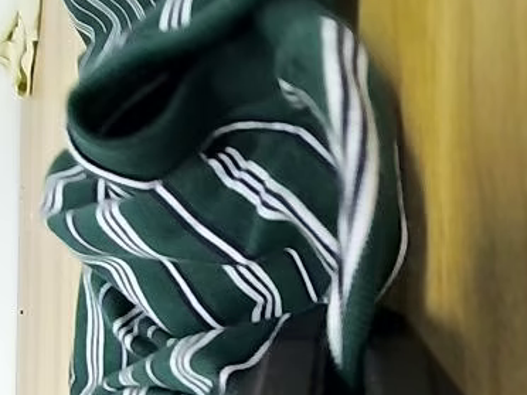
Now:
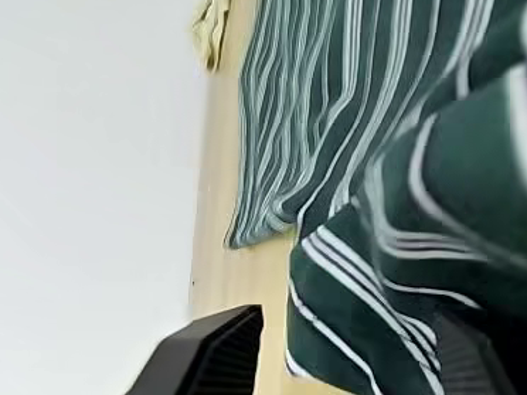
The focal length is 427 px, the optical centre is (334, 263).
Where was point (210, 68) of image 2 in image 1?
[22, 92]
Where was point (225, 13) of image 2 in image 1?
[35, 42]
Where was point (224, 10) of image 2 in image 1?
[33, 40]
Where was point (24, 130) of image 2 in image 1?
out of view
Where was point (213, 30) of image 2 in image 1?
[22, 56]
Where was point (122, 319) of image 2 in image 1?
out of view
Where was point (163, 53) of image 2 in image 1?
out of view
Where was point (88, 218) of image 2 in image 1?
out of view
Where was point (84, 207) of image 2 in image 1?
out of view
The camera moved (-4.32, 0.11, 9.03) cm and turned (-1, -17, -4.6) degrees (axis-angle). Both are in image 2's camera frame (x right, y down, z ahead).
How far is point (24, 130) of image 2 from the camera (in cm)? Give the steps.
In image 1: out of view, so can't triangulate
Estimated depth: about 54.6 cm
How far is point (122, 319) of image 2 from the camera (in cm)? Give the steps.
In image 1: out of view, so can't triangulate
Estimated depth: about 59.2 cm
